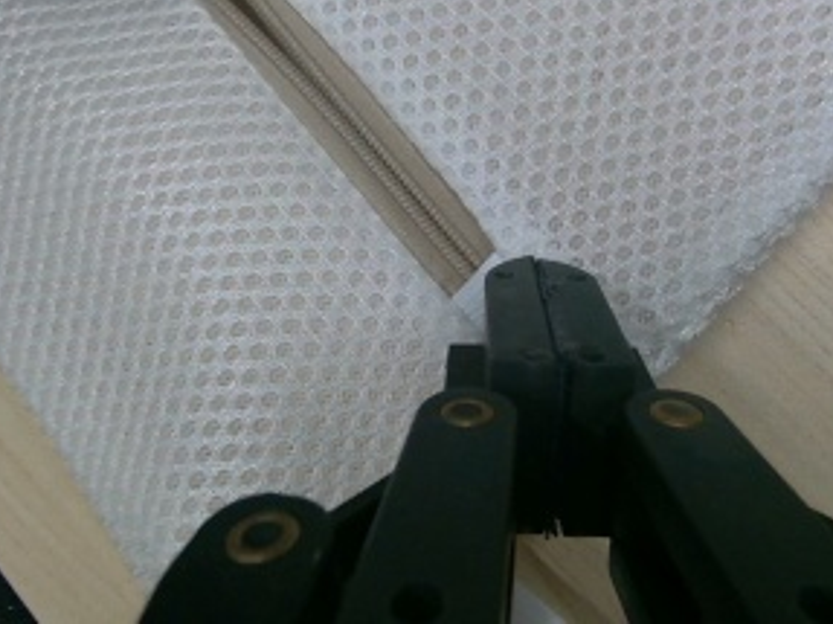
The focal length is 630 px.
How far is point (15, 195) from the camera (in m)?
0.126
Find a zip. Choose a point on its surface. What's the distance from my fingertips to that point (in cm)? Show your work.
Where the fingertips would meet: pixel (530, 312), depth ~ 11.2 cm
Zip: pixel (346, 126), depth ~ 11.9 cm
Forward = object depth - fingertip depth = 11.9 - 11.2 = 0.7 cm
Right of the fingertips ~ -3.4 cm
Down from the fingertips ~ -3.5 cm
Straight-line distance = sqrt(forward**2 + right**2 + down**2) = sqrt(0.7**2 + (-3.4)**2 + (-3.5)**2) = 4.9 cm
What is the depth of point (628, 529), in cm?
7.0
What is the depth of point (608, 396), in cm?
7.2
